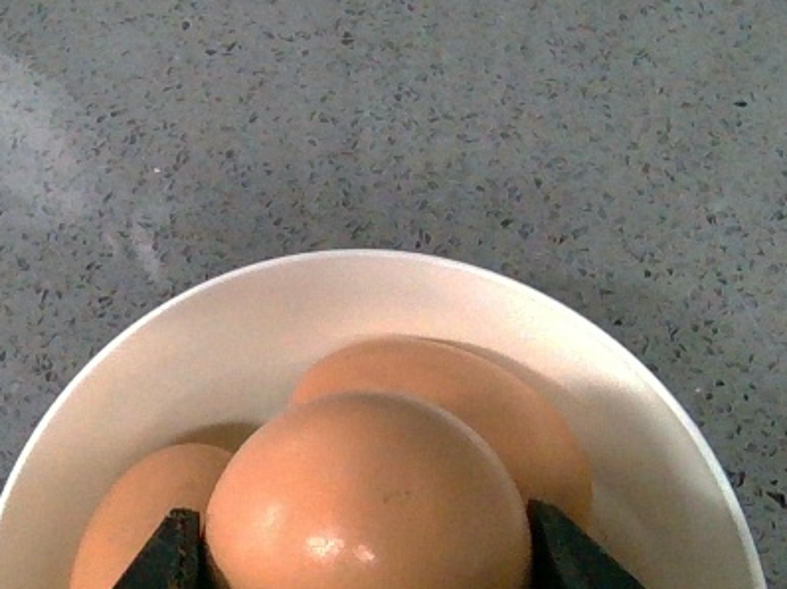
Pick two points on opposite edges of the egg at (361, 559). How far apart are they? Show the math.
Actual span ≈ 3.6 cm
Edge pixels: (208, 559), (528, 559)
Span in the image = 528 − 208 = 320 px
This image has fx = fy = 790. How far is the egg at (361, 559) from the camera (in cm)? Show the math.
Depth = focal length × actual span / span in the image = 790 × 3.6 / 320 = 8.9 cm
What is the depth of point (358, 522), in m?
0.083
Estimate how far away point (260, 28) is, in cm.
24.0
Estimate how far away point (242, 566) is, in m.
0.087
